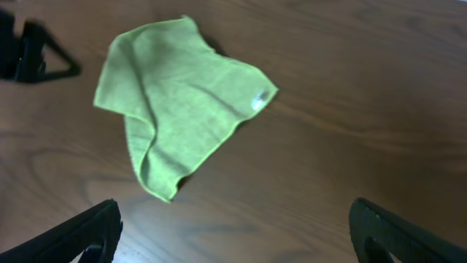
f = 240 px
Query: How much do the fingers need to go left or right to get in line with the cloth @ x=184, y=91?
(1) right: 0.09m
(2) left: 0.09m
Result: (2) left: 0.09m
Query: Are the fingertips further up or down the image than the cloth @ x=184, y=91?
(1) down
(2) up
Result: (1) down
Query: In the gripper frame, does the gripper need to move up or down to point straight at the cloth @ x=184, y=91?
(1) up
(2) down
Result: (2) down
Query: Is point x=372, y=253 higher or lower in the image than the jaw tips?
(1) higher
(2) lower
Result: (2) lower
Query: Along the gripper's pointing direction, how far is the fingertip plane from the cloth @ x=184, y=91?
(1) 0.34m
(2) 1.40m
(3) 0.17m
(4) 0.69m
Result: (1) 0.34m
